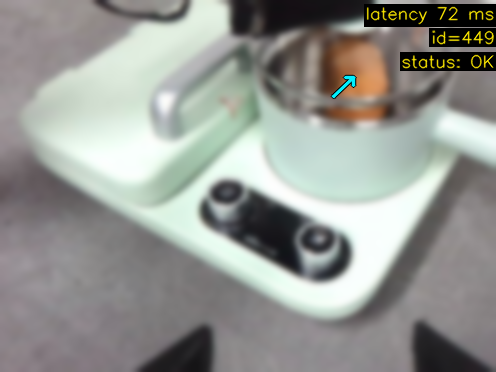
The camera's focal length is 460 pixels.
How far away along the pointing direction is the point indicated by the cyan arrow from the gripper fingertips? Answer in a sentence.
The forward distance from the fingertips along the tool axis to the point indicated by the cyan arrow is 26.3 centimeters.
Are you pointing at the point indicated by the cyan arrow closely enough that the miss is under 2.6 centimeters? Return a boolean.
false
